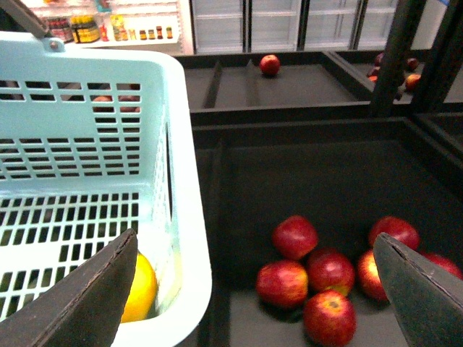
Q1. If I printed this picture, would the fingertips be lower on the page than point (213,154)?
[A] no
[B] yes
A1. B

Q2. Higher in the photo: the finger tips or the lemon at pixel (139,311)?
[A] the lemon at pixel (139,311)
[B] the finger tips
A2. B

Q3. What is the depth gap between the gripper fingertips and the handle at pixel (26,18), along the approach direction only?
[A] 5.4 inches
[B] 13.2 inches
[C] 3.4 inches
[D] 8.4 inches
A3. D

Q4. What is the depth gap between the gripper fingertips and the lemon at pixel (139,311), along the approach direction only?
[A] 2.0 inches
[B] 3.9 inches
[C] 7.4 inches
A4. B

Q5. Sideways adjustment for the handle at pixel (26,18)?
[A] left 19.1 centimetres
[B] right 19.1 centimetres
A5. A

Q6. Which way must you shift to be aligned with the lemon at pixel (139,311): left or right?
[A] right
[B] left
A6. B

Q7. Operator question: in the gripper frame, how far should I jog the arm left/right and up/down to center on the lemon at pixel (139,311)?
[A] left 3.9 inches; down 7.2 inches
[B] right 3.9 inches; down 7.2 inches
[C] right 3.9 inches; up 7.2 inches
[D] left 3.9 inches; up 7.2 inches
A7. A

